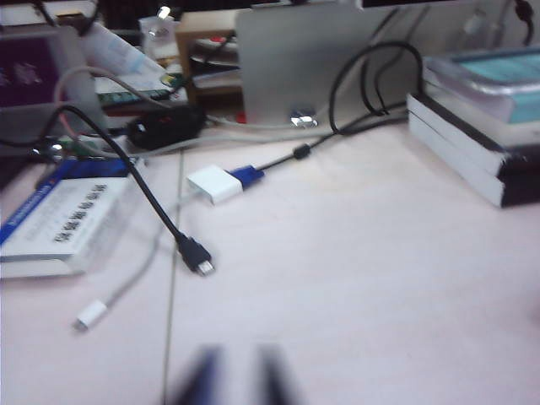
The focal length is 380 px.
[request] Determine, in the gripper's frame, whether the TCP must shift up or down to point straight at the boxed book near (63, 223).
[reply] Down
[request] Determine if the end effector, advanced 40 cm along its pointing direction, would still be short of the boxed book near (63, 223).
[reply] No
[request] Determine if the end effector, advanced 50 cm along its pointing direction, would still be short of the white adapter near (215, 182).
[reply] No
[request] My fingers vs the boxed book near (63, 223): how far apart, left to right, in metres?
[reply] Left: 0.20 m
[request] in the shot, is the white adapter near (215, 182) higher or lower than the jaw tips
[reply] Higher
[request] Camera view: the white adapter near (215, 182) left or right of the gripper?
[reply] Left
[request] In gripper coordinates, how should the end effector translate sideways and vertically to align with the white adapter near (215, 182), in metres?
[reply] Left: 0.06 m, then down: 0.11 m
